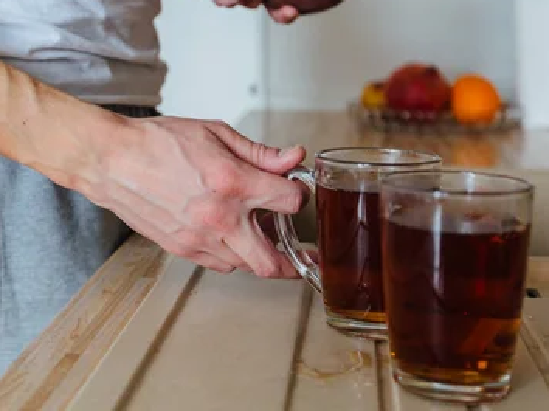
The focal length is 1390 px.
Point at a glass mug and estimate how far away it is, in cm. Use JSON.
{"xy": [453, 279], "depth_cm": 78.8}
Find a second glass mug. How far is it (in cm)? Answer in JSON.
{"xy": [348, 231], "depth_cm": 86.7}
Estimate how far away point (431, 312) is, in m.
0.793
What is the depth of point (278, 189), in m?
0.888
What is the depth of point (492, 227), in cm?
78.9
